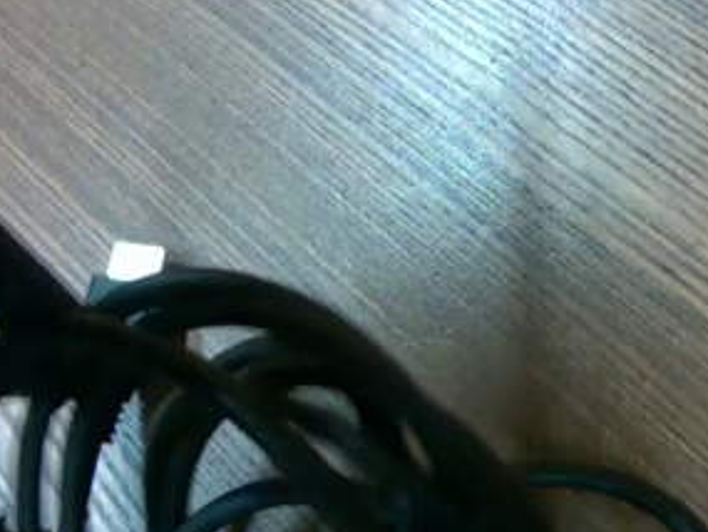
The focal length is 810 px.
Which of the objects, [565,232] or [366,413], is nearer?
[366,413]

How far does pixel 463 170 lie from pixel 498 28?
3.7cm

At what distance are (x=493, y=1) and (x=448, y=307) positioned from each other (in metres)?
0.08

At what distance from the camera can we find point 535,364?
0.574ft

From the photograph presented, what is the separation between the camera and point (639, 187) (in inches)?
6.78

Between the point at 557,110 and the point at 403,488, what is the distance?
0.10 meters

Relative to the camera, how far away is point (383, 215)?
0.20 metres

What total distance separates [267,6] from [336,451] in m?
0.13

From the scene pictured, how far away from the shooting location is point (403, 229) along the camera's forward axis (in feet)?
0.65

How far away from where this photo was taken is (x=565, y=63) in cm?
18.7

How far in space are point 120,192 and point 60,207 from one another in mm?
21

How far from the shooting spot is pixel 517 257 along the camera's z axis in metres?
0.18

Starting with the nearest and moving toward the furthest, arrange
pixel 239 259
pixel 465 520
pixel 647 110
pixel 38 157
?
pixel 465 520, pixel 647 110, pixel 239 259, pixel 38 157

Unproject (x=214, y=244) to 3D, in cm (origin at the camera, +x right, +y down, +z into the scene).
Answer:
(-3.5, -0.5, 22.4)

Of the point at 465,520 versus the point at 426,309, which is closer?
the point at 465,520

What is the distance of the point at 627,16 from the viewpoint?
182mm

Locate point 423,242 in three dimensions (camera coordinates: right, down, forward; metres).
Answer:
(0.017, -0.006, 0.195)

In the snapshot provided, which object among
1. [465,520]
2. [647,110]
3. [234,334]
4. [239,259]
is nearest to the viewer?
[465,520]

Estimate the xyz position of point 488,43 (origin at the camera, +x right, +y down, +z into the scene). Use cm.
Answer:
(3.3, -5.4, 19.8)

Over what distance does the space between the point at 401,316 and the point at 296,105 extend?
2.60 inches

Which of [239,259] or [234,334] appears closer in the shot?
[234,334]

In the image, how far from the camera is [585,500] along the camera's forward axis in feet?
0.54

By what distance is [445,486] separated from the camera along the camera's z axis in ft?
0.46
